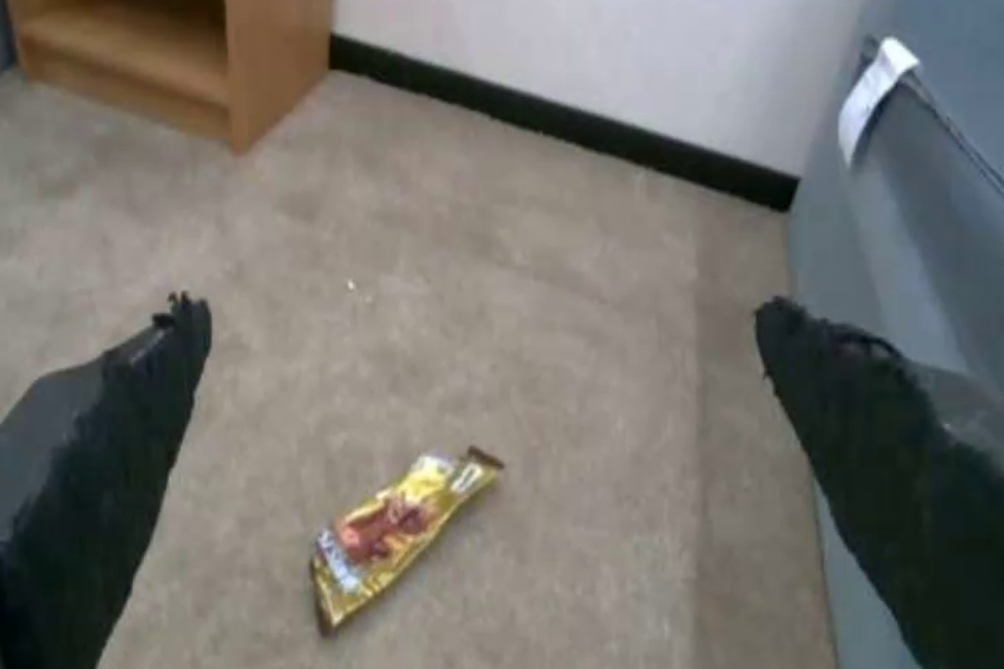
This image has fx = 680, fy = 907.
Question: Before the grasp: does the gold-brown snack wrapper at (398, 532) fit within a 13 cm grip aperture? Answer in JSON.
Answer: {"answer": true}

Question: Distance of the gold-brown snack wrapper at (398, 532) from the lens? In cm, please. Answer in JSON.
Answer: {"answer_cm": 60.1}

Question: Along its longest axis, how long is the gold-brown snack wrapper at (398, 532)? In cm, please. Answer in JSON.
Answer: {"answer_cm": 19.2}

